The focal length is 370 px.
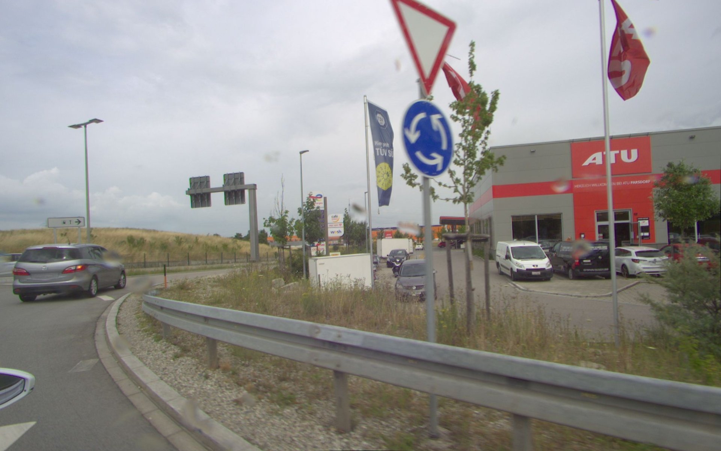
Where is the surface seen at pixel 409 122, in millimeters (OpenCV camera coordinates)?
(357, -772, 2697)

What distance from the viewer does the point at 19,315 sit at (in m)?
8.20

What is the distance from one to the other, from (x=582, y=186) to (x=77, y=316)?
105ft

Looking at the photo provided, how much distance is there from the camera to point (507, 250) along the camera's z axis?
2033 cm

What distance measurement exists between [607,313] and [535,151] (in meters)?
20.7

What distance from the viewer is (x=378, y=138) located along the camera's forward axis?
264 cm

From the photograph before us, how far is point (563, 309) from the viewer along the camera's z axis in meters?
12.7

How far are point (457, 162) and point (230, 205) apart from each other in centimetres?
3613

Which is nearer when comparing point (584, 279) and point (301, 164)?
point (584, 279)

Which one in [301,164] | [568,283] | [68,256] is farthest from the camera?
[301,164]

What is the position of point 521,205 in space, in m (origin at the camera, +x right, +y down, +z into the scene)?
(12.97, -2.11, 29.77)

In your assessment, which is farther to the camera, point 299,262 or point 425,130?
point 299,262

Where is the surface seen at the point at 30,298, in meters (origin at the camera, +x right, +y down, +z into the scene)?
(-9.42, 1.83, 10.52)

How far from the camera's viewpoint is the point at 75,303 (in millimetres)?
9949

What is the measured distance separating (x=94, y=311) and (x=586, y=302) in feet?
50.1

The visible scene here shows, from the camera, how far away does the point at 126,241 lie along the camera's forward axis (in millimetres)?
45862

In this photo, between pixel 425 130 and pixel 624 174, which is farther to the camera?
pixel 624 174

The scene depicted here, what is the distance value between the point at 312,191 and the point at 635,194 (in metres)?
25.4

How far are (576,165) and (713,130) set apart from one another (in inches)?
371

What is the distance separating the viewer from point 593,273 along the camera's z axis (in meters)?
17.5

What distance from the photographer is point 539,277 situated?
18.1 metres

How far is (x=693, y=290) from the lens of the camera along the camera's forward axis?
6.96 meters

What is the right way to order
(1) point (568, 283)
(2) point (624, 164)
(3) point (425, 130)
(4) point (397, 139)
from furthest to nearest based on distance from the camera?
(2) point (624, 164), (1) point (568, 283), (3) point (425, 130), (4) point (397, 139)
